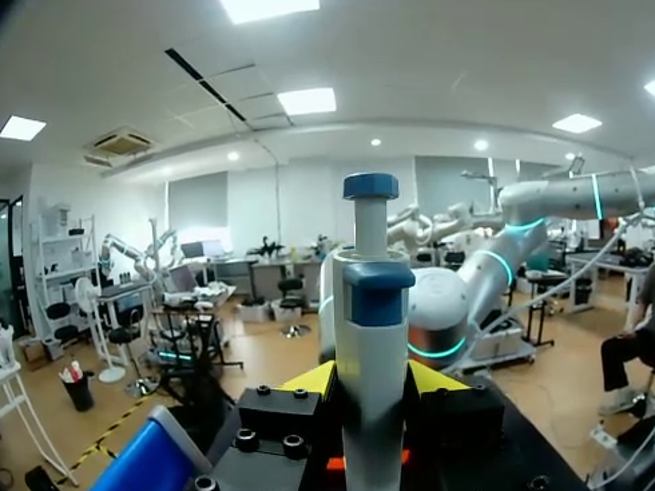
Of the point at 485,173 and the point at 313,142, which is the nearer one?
the point at 313,142

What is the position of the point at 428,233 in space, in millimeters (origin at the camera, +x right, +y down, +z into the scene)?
(626, -78, 1692)

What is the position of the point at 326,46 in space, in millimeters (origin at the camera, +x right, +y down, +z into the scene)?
(-67, -1564, 1837)

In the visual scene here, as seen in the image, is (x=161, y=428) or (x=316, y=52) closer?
(x=161, y=428)

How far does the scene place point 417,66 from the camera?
2.102 m

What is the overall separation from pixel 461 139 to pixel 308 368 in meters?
3.916

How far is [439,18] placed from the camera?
1.379 m

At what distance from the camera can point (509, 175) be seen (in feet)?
16.199

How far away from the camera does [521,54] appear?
1.547 metres

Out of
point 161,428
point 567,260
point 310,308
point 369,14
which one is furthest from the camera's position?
point 310,308

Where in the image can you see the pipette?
(372, 406)

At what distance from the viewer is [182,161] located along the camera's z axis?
4.126 m

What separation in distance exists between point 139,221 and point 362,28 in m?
5.326

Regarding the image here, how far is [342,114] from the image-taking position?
3.362 meters

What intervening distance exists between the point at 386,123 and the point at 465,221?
8.084 ft

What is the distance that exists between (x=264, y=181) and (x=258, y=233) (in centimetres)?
101.0

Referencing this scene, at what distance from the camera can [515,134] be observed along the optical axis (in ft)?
10.960

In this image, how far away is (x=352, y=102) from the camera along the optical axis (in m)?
2.993
